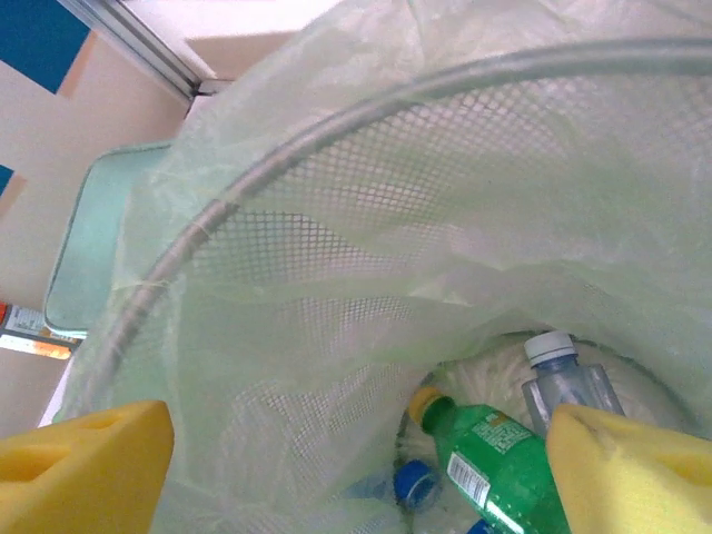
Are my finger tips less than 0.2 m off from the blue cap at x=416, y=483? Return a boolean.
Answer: false
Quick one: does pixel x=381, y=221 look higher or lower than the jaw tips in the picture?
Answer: higher
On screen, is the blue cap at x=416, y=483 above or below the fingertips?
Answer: below
